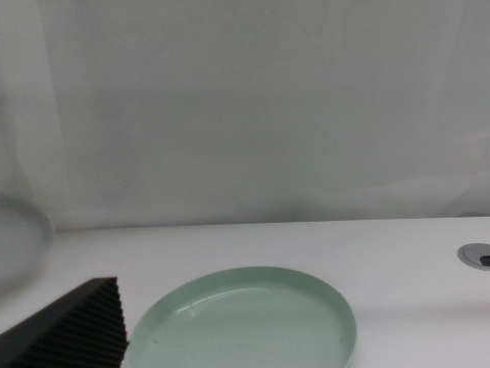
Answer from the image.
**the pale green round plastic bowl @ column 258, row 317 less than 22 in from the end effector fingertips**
yes

